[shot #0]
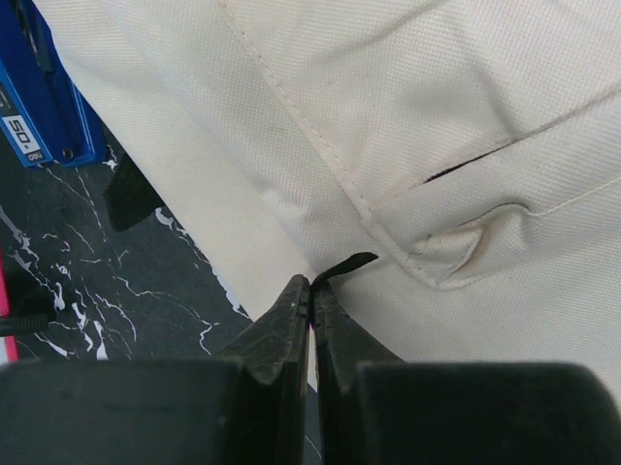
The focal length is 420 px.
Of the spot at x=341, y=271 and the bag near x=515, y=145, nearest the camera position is the bag near x=515, y=145.
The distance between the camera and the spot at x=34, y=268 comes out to 288 mm.
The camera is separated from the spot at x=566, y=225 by 107 mm.
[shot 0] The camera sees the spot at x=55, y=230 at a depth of 272 mm.
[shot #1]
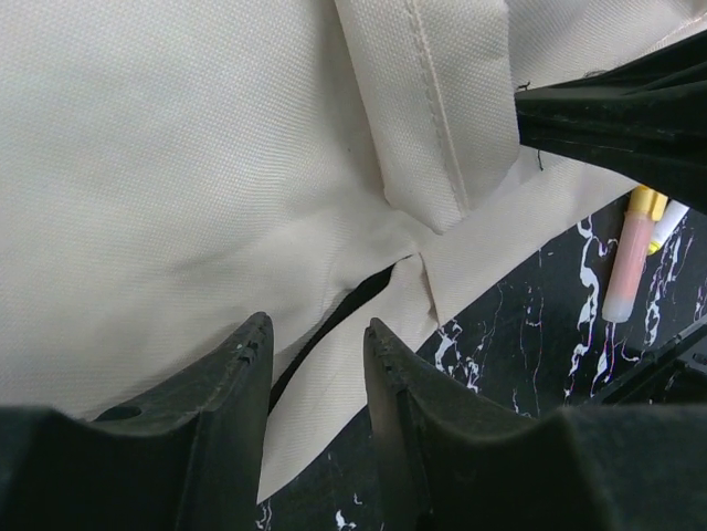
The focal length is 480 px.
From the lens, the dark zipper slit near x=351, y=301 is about 189 mm away.
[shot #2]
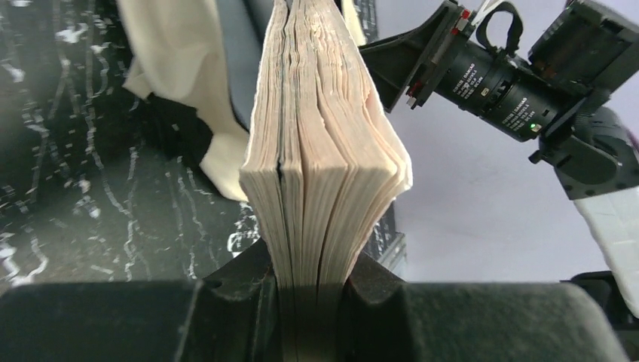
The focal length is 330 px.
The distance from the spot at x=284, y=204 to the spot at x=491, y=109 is 311 mm.
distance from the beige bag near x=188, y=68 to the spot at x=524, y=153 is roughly 685 mm
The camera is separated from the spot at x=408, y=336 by 31 mm.
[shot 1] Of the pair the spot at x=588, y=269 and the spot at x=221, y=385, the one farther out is the spot at x=588, y=269.
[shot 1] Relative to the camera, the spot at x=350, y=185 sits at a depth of 158 mm.
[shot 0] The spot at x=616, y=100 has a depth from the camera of 93 mm.
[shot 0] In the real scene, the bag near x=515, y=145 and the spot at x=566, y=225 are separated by 26 mm, point to point.
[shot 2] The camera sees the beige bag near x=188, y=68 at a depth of 271 mm.
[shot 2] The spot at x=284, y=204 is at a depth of 69 mm.
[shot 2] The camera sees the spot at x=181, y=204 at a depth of 312 mm.
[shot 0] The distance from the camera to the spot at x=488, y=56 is 101 mm.
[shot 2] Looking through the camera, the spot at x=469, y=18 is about 274 mm away.
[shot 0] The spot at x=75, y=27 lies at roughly 149 mm from the camera.
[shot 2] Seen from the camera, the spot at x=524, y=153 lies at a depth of 679 mm.
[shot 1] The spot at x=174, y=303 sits 134 mm from the camera.
